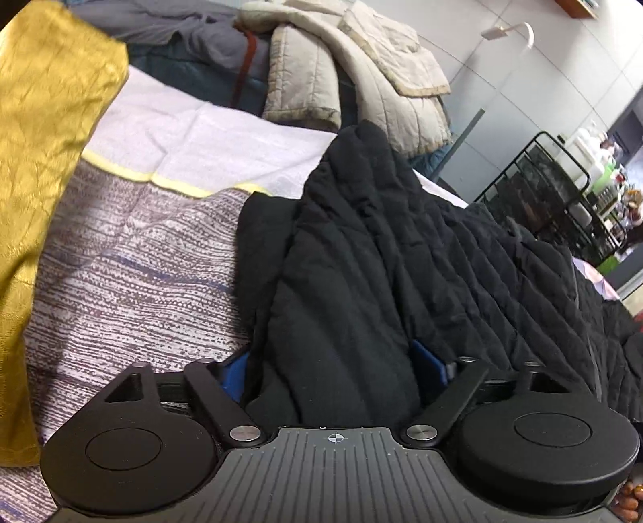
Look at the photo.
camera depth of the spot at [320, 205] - 6.1 inches
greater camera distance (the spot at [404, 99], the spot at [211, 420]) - The spot at [404, 99]
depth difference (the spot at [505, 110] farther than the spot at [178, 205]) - 31.6 inches
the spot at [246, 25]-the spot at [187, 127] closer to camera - The spot at [187, 127]
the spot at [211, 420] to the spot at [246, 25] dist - 32.0 inches
